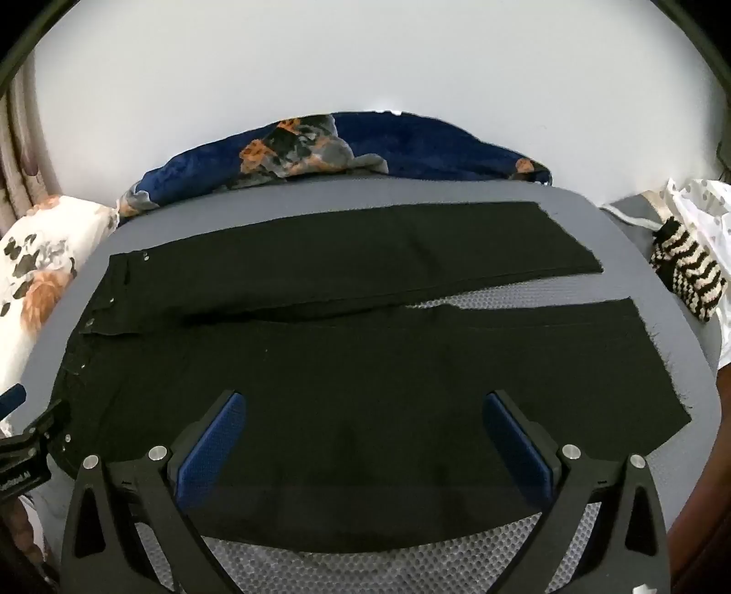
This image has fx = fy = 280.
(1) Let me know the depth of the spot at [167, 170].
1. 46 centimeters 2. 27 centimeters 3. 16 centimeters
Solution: 1
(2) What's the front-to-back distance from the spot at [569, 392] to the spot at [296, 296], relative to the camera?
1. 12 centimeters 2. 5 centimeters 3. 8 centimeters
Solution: 3
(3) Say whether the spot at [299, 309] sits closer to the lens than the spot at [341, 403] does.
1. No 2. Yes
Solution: 1
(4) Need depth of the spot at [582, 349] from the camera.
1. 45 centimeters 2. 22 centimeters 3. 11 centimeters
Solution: 2
